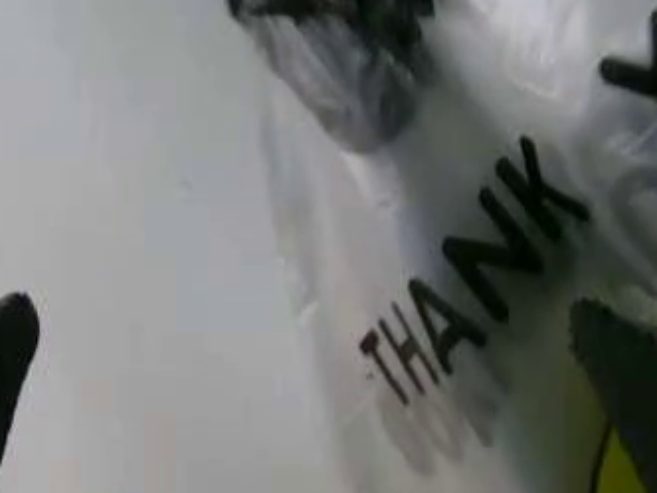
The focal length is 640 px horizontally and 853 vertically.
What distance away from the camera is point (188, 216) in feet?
1.077

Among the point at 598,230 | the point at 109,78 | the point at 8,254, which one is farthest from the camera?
the point at 8,254

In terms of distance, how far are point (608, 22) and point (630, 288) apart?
65 mm

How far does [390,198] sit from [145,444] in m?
0.260

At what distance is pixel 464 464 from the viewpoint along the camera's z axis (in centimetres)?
27.9

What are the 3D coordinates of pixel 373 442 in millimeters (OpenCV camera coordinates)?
(22, 75, 329)

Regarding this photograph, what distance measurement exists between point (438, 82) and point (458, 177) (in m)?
0.027

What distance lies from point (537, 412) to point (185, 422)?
22.8cm

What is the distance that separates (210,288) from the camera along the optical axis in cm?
34.1

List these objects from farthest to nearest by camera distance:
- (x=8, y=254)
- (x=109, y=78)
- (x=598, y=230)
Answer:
(x=8, y=254)
(x=109, y=78)
(x=598, y=230)

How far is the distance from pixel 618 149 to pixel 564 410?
7.4 cm

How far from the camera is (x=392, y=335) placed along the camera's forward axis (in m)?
0.284

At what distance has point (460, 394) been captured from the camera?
0.868ft

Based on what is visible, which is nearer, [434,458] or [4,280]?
[434,458]

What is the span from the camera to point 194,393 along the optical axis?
38.2cm

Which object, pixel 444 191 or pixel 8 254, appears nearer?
pixel 444 191

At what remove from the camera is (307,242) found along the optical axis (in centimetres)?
30.3

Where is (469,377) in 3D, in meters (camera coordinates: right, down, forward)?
(0.054, 0.039, 0.259)

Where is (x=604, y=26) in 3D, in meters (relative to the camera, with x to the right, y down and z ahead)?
(0.081, -0.049, 0.211)

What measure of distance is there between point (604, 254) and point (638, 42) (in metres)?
0.052

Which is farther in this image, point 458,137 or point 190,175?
point 190,175

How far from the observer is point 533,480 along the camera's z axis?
0.255m

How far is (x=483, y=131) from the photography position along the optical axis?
9.26 inches
